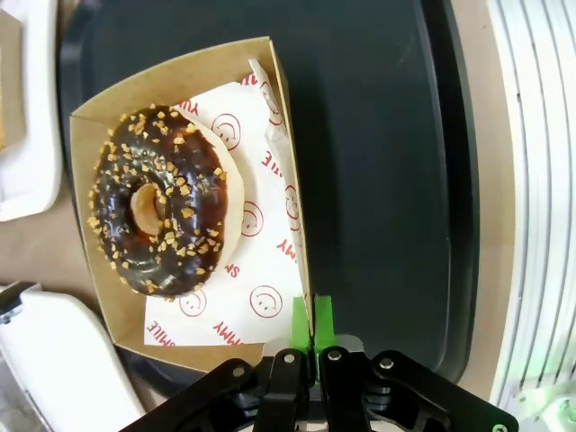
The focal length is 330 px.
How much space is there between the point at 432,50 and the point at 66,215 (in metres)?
0.294

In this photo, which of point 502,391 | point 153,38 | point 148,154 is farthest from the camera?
point 502,391

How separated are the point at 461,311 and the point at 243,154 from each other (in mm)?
152

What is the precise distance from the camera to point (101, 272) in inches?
6.45

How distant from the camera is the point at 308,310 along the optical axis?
0.123m

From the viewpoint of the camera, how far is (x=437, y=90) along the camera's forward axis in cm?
15.0

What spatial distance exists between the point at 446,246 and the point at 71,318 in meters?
0.291

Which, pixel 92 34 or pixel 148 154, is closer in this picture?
pixel 148 154

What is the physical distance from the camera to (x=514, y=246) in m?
0.156

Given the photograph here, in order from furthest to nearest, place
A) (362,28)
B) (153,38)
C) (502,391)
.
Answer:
1. (502,391)
2. (153,38)
3. (362,28)

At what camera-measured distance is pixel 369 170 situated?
0.169m

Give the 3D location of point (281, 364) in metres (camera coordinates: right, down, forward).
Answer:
(-0.002, 0.045, 0.095)

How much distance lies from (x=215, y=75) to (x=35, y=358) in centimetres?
43.6

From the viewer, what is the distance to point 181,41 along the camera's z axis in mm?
176

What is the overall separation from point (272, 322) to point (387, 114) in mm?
122

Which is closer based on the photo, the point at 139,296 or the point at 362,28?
the point at 362,28

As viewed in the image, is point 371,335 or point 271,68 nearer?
point 271,68

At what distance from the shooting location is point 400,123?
0.522 ft

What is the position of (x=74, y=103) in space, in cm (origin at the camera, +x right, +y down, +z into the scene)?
(-16.5, -9.1, 20.3)

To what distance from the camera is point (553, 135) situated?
0.244 meters

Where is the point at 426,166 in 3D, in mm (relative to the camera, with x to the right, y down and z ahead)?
(73, -29, 161)

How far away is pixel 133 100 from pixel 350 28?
0.398 ft

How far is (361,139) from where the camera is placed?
0.544 feet
